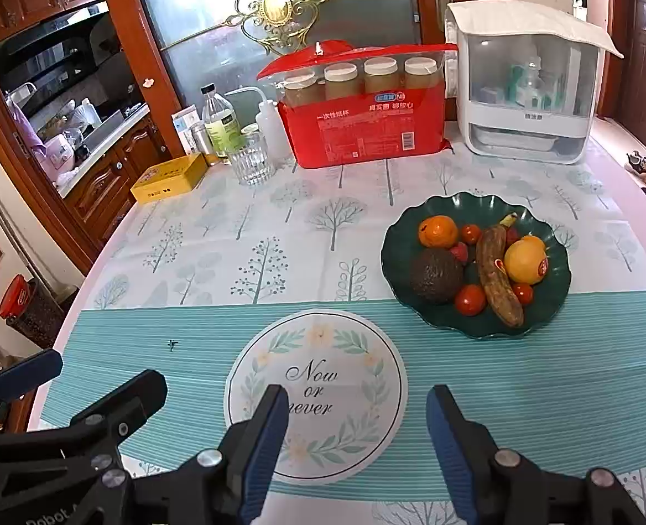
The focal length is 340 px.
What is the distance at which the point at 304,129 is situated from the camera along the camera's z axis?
570mm

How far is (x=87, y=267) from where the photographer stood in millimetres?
1271

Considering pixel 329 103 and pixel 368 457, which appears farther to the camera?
pixel 329 103

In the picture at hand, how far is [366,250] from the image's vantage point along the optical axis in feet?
1.520

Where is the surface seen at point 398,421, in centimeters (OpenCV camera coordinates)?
(7.2, 15.4, 29.6)

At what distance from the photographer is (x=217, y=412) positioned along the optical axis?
1.134ft

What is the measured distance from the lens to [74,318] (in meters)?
0.536

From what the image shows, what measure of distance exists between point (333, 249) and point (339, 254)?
0.015 meters

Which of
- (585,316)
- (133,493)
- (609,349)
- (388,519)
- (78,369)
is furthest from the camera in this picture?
(78,369)

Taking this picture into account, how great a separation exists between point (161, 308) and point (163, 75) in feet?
1.973

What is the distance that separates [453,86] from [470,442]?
2.200 ft

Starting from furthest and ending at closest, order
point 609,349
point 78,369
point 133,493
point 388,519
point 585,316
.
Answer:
point 78,369 → point 585,316 → point 609,349 → point 388,519 → point 133,493

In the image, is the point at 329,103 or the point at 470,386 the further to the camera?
the point at 329,103

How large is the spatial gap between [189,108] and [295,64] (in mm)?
396

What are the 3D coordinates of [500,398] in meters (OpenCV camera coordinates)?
(0.177, 0.132, 0.283)

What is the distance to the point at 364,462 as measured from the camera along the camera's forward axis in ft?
0.904

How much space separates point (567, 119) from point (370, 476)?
619mm

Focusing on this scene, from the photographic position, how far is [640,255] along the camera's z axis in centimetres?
34.2

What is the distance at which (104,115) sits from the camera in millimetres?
1527

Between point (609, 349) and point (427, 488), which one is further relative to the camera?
point (609, 349)

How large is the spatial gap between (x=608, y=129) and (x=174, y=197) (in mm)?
3155

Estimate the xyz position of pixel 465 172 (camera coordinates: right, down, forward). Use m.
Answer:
(0.246, -0.165, 0.546)

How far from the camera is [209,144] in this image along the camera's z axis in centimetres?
74.8
